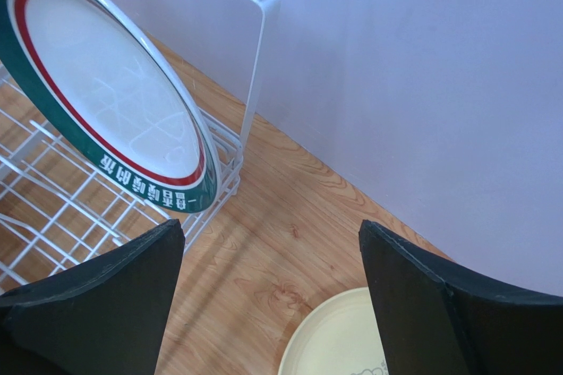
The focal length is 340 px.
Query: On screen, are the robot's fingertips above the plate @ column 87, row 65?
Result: No.
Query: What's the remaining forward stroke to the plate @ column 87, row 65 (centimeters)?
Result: 13.5 centimeters.
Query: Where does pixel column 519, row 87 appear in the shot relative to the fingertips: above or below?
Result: Above.
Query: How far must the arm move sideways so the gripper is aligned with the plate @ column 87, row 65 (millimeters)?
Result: 129 millimeters to the left.
